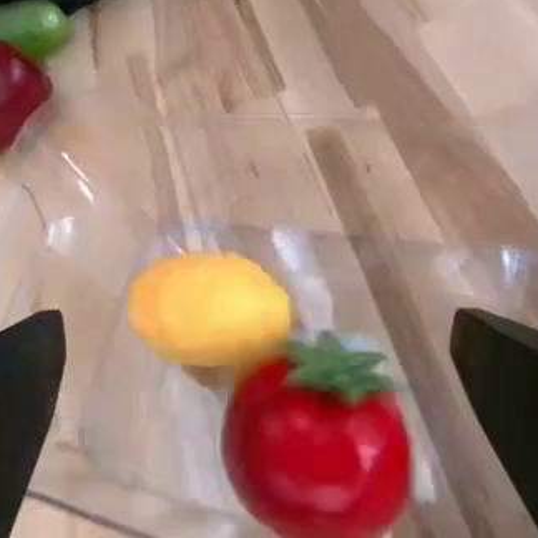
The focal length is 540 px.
Q: Would a depth camera at this viewpoint give the red tomato at (316, 449) a greater depth reading than the green cucumber?
a: no b: yes
A: a: no
Q: If the frame stays fixed, which way must the picture move to put the green cucumber in the centre, left or right?
a: left b: right
A: b: right
Q: If this photo is mirrored horizontally, which side of the green cucumber will the red tomato at (316, 449) be on, left or right?
a: left b: right
A: a: left
Q: With image rows numbered from the top starting at zero, is the row number of the red tomato at (316, 449) smaller than that of the green cucumber?
a: yes b: no
A: b: no
Q: In standard image coordinates, where y grows downward, which of the green cucumber or the red tomato at (316, 449) has the larger y value?
a: the green cucumber b: the red tomato
A: b: the red tomato
